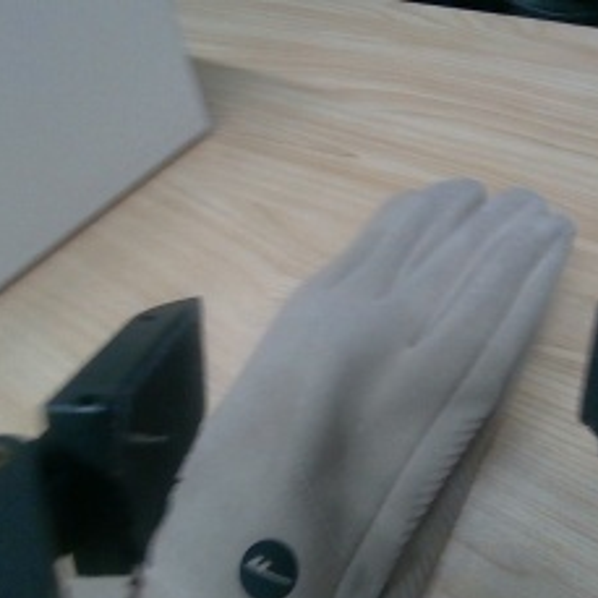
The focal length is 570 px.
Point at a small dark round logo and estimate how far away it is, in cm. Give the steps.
Location: (267, 573)
Opposite edges: (241, 571), (296, 571)
Span in pixels = 296 − 241 = 55 px
True span ≈ 1.5 cm
Distance from the camera = focal length × true span / span in pixels = 570 × 1.5 / 55 = 15.5 cm
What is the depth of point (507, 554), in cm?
17.0
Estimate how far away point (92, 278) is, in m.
0.275
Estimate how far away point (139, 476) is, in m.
0.073
